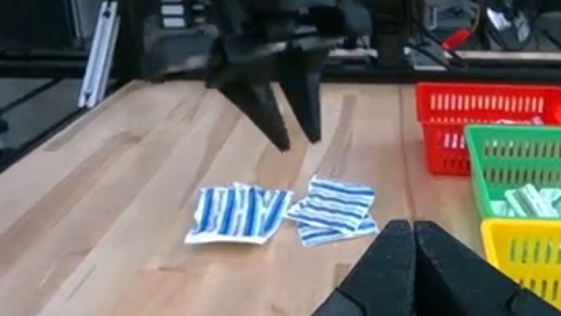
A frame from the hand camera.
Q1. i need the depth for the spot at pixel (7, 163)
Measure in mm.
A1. 561mm

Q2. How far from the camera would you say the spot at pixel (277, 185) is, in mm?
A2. 483mm

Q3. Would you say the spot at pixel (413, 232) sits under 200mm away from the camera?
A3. Yes

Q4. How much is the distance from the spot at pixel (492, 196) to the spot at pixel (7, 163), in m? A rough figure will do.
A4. 0.45m

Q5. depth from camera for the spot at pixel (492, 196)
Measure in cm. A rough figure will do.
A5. 42cm

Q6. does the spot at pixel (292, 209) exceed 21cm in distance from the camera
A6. Yes

